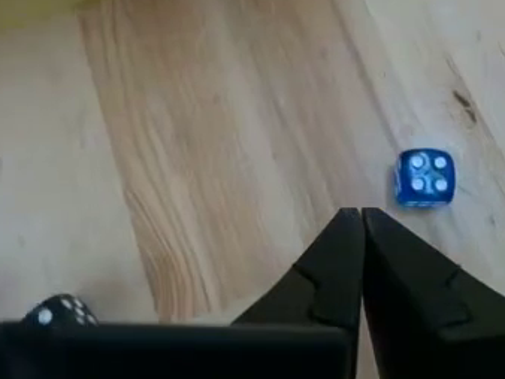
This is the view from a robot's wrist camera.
The tiny blue die is roughly 0.6 in across.
The photo places the tiny blue die at a depth of 5.0 in.
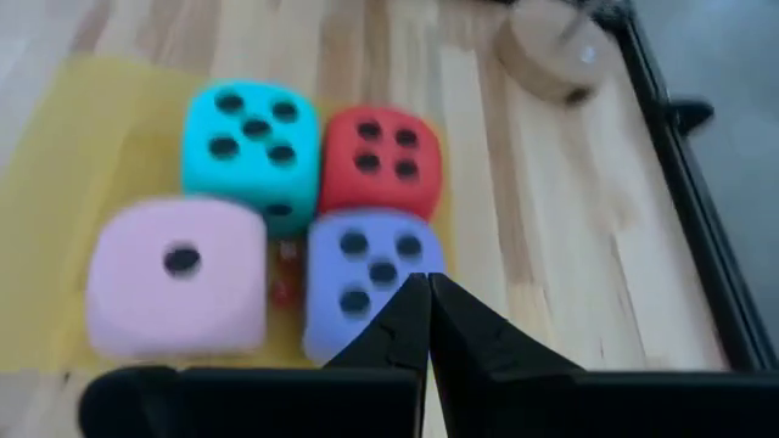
The small red die at (382, 150) is roughly 3.0 in across.
The photo places the pink die at (177, 268) at a depth of 7.6 in.
